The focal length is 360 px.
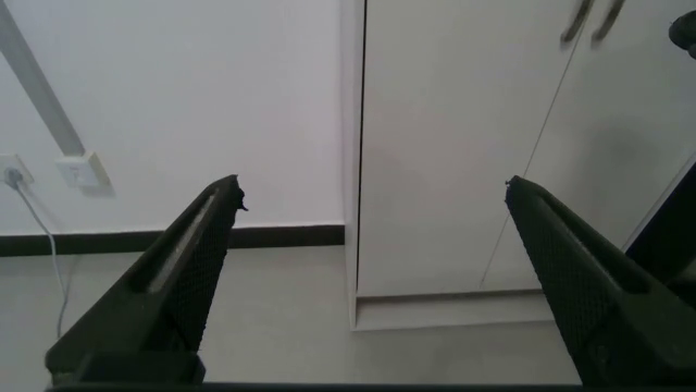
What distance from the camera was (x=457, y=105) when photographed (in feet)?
1.221

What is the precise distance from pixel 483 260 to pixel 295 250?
0.399 metres

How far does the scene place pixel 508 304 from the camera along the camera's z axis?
2.286 feet

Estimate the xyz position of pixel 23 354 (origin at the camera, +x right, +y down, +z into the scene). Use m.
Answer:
(-0.560, 0.270, 0.621)

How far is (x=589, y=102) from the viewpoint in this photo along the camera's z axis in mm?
384

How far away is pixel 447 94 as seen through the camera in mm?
363

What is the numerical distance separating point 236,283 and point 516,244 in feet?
1.725

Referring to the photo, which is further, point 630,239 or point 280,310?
point 280,310

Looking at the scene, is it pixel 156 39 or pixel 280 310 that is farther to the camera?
pixel 280 310

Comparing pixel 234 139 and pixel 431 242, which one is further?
pixel 234 139

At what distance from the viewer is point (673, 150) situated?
1.413ft

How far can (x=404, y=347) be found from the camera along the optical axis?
0.642 m

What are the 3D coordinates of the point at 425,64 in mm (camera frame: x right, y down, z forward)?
(79, -131, 343)

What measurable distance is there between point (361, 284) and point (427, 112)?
29.4cm

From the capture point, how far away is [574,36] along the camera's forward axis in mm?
339

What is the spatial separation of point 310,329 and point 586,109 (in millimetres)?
550

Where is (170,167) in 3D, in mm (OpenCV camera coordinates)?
(-322, -61, 658)

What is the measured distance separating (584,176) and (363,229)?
29.0 centimetres

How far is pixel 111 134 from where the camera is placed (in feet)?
2.008

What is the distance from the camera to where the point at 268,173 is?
68.1 centimetres

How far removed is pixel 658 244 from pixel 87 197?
1036 millimetres
